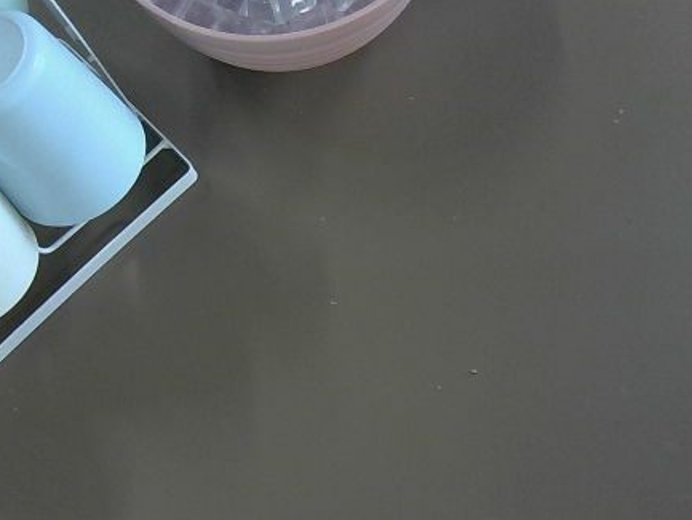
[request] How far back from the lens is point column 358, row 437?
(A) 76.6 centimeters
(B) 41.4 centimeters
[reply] B
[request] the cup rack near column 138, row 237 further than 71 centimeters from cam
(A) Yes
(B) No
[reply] B
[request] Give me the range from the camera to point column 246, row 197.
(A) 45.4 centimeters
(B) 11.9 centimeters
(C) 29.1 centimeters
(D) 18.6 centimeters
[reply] A
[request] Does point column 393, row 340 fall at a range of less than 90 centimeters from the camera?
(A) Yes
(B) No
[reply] A
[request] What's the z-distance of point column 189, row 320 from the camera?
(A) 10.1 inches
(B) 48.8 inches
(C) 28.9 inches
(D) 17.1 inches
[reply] D
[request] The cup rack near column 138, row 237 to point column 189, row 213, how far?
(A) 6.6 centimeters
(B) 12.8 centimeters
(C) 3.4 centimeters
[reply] C
